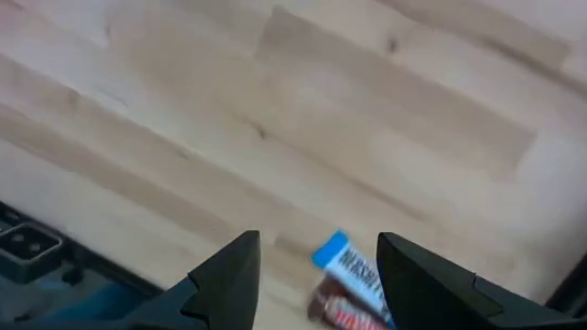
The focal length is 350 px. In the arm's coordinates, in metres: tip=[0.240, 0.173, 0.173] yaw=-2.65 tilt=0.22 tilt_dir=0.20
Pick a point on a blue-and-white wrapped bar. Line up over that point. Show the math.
Blue-and-white wrapped bar: pixel (351, 267)
Spot straight below the gripper: (357, 149)
Error right in the picture ≈ 0.001 m
Error up in the picture ≈ -0.099 m
Picture right, in the arm's axes = (cos(yaw), sin(yaw)) = (cos(-2.65), sin(-2.65)) = (-0.882, -0.472)
Picture up, in the arm's axes = (-sin(yaw), cos(yaw)) = (0.472, -0.882)
Move = error right × picture right + error up × picture up = 0.001 × (-0.882, -0.472) + (-0.099) × (0.472, -0.882) = (-0.048, 0.087) m
Goal = tip + move = (0.240, 0.173) + (-0.048, 0.087) = (0.192, 0.260) m
Length of the move = √((-0.048)² + 0.087²) = 0.099 m
Already lined up (within 0.02 m)? 0.099 ≥ 0.02, so no
